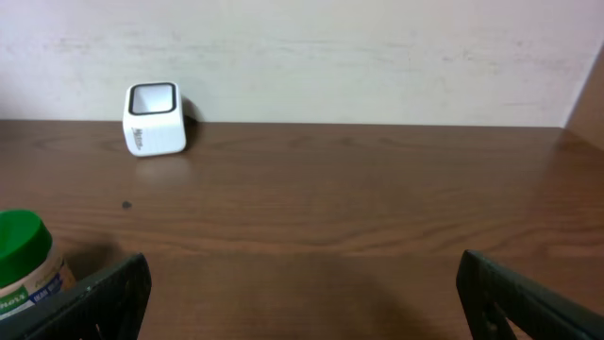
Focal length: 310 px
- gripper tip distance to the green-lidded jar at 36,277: 21.9 cm
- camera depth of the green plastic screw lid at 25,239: 20.9 cm
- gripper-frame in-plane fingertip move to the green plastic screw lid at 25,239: left: 18.9 cm; down: 6.0 cm
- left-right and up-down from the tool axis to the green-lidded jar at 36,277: left: 18.3 cm; down: 8.5 cm
